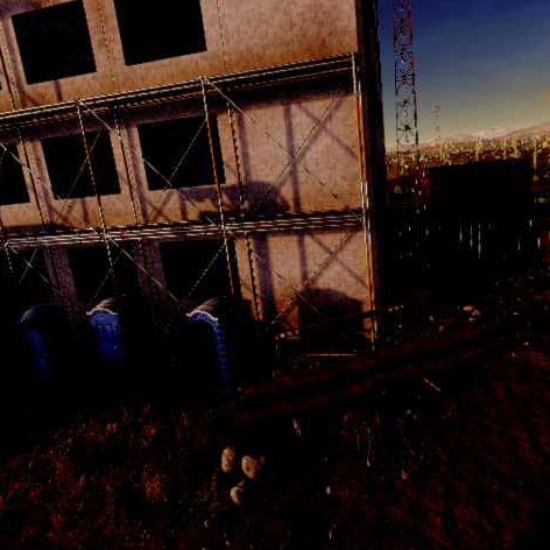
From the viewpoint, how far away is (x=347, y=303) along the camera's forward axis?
1214 cm

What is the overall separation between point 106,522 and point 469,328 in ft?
30.1

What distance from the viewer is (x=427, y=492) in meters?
6.58

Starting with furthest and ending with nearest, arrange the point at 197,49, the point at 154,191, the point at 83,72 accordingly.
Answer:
the point at 83,72
the point at 197,49
the point at 154,191

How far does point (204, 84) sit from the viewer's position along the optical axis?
32.0 feet

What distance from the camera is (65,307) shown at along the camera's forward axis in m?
15.8

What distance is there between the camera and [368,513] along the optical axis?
21.1ft

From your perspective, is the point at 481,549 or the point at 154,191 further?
the point at 154,191

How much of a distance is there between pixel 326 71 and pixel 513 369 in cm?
969

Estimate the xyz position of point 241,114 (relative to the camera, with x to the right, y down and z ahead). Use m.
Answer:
(-1.02, -5.00, 11.42)

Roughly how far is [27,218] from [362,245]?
12.8m

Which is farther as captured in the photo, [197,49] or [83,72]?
[83,72]

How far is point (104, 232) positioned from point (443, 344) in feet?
34.5

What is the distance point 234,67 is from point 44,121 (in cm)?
739

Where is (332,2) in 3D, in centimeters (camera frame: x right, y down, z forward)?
(159, -756, 973)

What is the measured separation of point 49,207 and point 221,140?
7.47 metres

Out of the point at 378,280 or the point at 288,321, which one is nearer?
the point at 378,280

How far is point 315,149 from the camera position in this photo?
36.2ft

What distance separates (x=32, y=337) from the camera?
37.6 ft

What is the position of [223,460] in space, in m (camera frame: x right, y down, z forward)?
(-1.01, 3.72, 7.95)

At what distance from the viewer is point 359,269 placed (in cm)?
1169

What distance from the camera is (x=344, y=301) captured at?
12.2 m

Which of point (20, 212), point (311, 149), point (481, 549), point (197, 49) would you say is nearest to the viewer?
point (481, 549)
